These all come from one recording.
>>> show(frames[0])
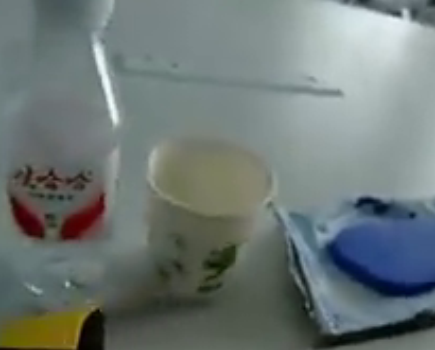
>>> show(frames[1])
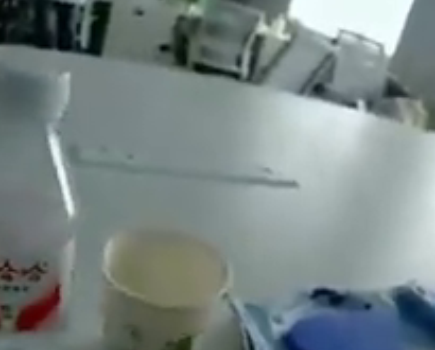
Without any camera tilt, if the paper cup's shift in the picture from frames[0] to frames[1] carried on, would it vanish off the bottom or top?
Bottom.
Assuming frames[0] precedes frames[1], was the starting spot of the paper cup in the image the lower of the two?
No.
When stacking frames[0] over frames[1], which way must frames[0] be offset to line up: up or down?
Down.
